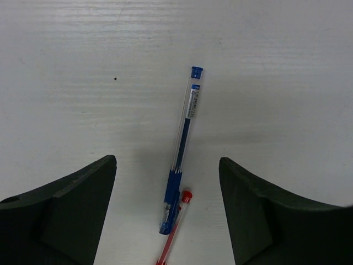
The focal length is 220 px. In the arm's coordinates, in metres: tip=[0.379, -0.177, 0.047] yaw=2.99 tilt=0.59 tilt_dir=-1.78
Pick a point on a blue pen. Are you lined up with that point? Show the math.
Blue pen: pixel (182, 138)
Spot straight below the gripper: (166, 148)
Gap right in the image ≈ 0.013 m
Gap up in the image ≈ 0.009 m
Image right, in the arm's axes = (cos(yaw), sin(yaw)) = (cos(2.99), sin(2.99)) = (-0.989, 0.151)
Image up, in the arm's axes = (-sin(yaw), cos(yaw)) = (-0.151, -0.989)
Move = gap right × image right + gap up × image up = 0.013 × (-0.989, 0.151) + 0.009 × (-0.151, -0.989) = (-0.014, -0.007) m
Goal = tip + move = (0.379, -0.177) + (-0.014, -0.007) = (0.365, -0.184) m
Distance to move = √((-0.014)² + (-0.007)²) = 0.016 m
Lined up (within 0.02 m)? 0.016 < 0.02, so yes
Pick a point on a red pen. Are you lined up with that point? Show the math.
Red pen: pixel (177, 223)
Spot straight below the gripper: (166, 148)
Gap right in the image ≈ 0.009 m
Gap up in the image ≈ -0.074 m
Image right, in the arm's axes = (cos(yaw), sin(yaw)) = (cos(2.99), sin(2.99)) = (-0.989, 0.151)
Image up, in the arm's axes = (-sin(yaw), cos(yaw)) = (-0.151, -0.989)
Move = gap right × image right + gap up × image up = 0.009 × (-0.989, 0.151) + (-0.074) × (-0.151, -0.989) = (0.002, 0.075) m
Goal = tip + move = (0.379, -0.177) + (0.002, 0.075) = (0.381, -0.102) m
Distance to move = √(0.002² + 0.075²) = 0.075 m
Lined up (within 0.02 m)? 0.075 ≥ 0.02, so no
